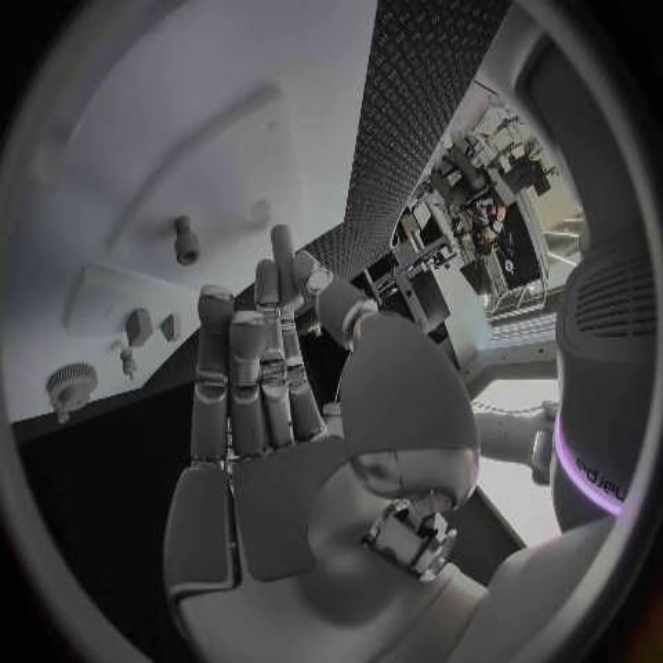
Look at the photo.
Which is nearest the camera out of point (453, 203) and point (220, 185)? point (220, 185)
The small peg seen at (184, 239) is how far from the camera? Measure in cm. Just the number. 7.2
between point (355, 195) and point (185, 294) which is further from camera point (355, 195)
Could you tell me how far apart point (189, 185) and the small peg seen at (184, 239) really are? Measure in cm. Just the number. 2.2
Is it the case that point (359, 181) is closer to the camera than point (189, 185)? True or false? False.
